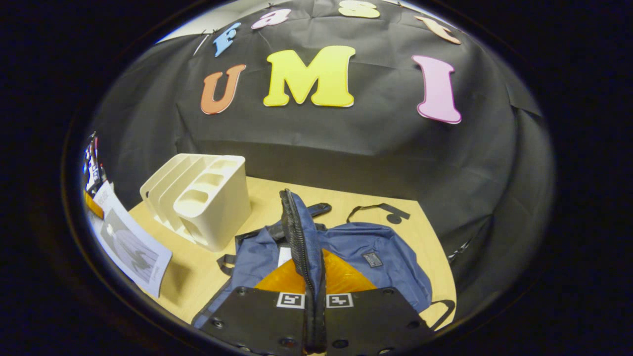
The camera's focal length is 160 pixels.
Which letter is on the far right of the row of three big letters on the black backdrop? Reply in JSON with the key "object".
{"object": "letter I"}
Give the depth of the point at [207, 198] relative to the camera. I need it in inches. Number only.
11.5
Are the camera and the blue schoolbag at [385, 262] separated by more than 30 in?
No.
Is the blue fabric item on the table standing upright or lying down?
It is lying down on the table.
Distance of the surface at [257, 195] from the lens in inches? Number only.
23.0
Compute the depth difference, the surface at [274, 142] minus the surface at [241, 282]. I need it in inches. Number only.
15.7
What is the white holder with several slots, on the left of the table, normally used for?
It is normally used for keeping things such as papers or stationery sorted and upright.
